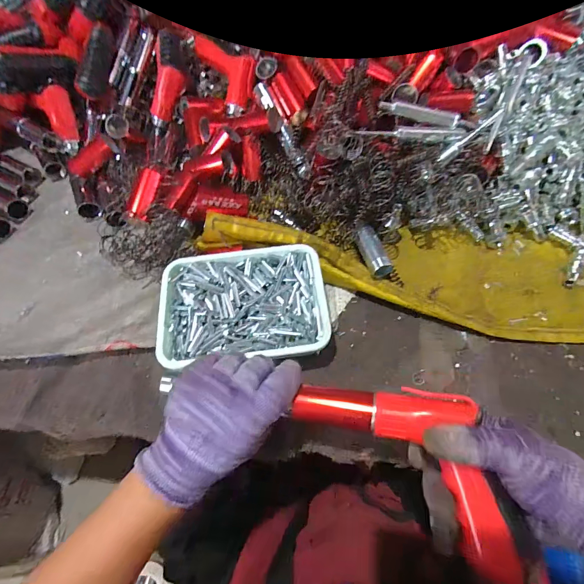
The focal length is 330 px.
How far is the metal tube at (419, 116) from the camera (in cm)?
40.1
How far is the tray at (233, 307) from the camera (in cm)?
36.3
